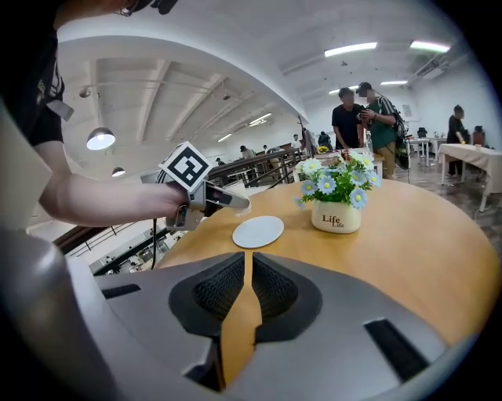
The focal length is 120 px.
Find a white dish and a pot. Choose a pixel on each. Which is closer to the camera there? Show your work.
White dish: pixel (259, 232), depth ≈ 33.1 cm
Pot: pixel (339, 218), depth ≈ 22.1 cm
Compare the depths: 22.1 < 33.1
Closer: pot
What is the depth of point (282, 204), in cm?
48.3
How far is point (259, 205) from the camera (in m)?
0.552
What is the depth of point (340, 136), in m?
1.419
